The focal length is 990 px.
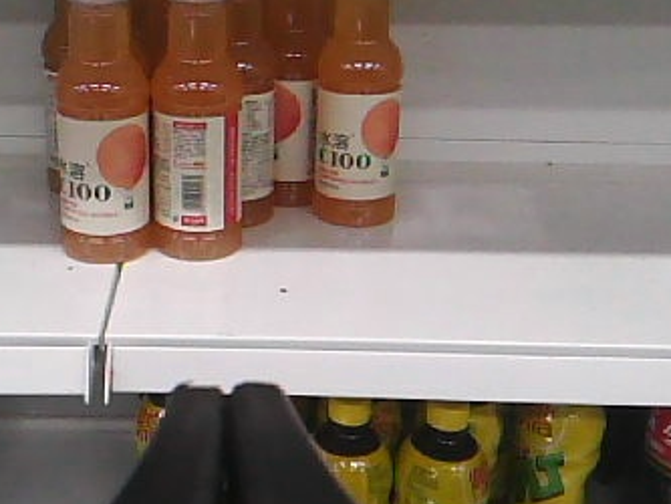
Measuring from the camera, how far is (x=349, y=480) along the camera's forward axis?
0.72m

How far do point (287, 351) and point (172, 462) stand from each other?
50.4 cm

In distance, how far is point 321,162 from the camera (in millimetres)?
762

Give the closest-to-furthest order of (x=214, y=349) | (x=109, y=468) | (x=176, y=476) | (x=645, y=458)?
1. (x=176, y=476)
2. (x=214, y=349)
3. (x=645, y=458)
4. (x=109, y=468)

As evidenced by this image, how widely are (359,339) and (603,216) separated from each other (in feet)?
0.97

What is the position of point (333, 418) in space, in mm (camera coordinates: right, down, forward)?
(-2, 118, 720)

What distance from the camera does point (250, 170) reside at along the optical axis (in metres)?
0.73

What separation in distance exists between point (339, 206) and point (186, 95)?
0.17 meters

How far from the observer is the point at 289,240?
73.6 centimetres

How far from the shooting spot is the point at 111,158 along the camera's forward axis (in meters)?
0.65

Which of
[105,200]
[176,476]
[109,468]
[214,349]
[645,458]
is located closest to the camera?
[176,476]

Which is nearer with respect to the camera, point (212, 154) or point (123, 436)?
point (212, 154)

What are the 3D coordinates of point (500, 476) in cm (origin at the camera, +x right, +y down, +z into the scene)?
(13.3, 18.4, 85.2)

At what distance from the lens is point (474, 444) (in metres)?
0.73

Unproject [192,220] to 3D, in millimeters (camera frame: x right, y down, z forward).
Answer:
(-99, -21, 682)

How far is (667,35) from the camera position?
899 mm

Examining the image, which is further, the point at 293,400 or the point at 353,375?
the point at 293,400

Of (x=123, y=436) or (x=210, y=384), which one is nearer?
(x=210, y=384)

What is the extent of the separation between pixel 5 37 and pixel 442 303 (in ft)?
1.50

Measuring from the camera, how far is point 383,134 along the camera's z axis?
742mm

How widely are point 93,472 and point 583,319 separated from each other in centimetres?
51.4

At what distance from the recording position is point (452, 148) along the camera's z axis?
918mm

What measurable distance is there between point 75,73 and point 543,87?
444 millimetres
